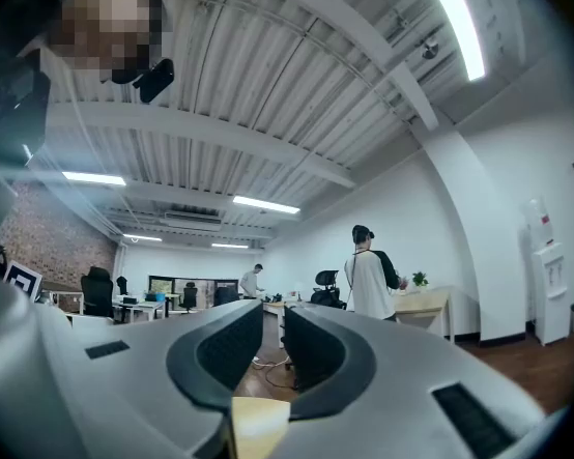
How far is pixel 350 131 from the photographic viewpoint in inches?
75.55

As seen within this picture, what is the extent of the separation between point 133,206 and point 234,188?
2935 millimetres

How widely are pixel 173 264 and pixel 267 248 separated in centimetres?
332.0

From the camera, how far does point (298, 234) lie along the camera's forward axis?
4.213 meters

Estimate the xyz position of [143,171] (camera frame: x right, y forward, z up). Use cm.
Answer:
(-253.4, 200.2, 101.2)

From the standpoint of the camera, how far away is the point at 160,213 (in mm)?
3404

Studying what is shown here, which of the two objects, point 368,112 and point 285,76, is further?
point 368,112

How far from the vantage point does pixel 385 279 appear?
1136 millimetres

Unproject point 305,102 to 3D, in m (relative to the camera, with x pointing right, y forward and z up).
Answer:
(0.238, 1.480, 1.460)

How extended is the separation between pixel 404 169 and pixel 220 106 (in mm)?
2664

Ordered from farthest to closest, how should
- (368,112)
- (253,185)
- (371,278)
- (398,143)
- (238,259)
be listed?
(238,259) > (253,185) > (398,143) > (368,112) > (371,278)

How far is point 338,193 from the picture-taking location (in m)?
3.067

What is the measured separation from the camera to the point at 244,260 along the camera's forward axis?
17.819 ft

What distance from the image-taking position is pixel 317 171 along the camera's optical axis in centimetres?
225.8

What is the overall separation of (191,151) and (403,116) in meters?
3.132

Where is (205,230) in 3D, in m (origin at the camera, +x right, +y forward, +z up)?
(-2.390, 4.231, -0.049)

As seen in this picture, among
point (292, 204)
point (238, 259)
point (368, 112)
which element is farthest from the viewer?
point (238, 259)

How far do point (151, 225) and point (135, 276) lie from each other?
1.954 m

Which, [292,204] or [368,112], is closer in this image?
[368,112]

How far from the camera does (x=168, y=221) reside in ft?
10.430

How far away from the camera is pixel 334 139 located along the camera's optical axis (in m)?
2.052

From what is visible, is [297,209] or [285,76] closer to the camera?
[285,76]

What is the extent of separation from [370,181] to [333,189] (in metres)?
0.860
